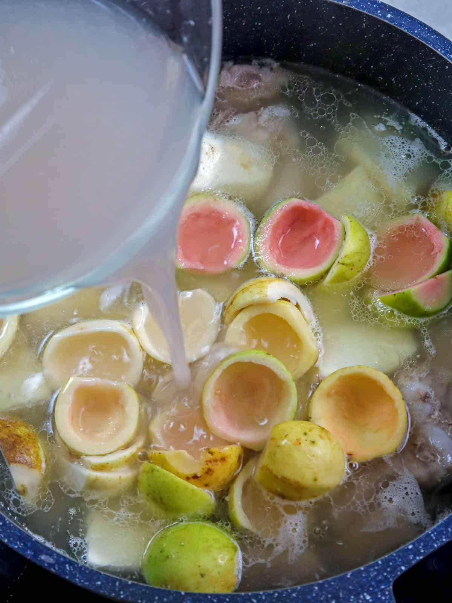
From where the camera sits, does the piece of meat at pixel 249,86 lie nearer than the guava wedge at pixel 249,398?
Answer:
No
From where the camera sits, does the white vegetable chunk at pixel 232,167 lie nearer than the spot at 4,435?
Answer:
No
From where the camera sits, does the spot at 439,17 lie nearer than the spot at 442,302?
Answer:
No
